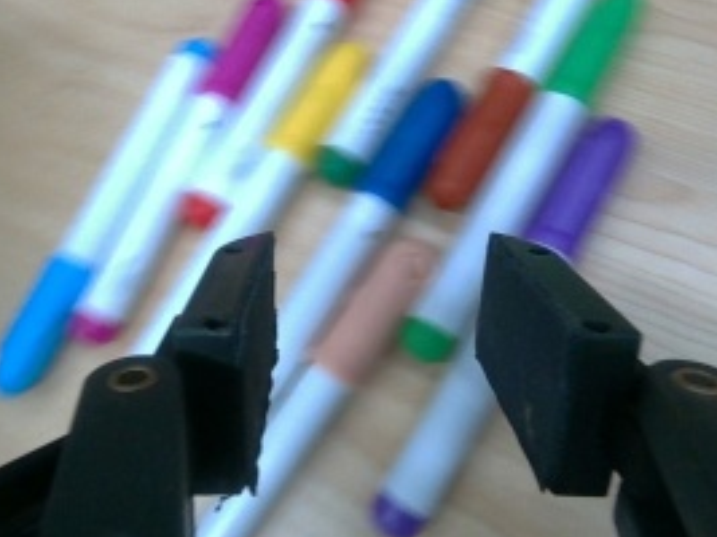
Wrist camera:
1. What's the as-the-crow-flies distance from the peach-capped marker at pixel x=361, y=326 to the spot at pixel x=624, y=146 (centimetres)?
roughly 9.3 cm
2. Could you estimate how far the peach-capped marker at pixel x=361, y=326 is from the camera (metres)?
Close to 0.167 m.
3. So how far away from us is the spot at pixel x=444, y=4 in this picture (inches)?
Somewhere near 7.6 in.
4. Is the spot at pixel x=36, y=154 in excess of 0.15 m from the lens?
Yep
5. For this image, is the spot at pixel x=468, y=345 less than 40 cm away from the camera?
Yep
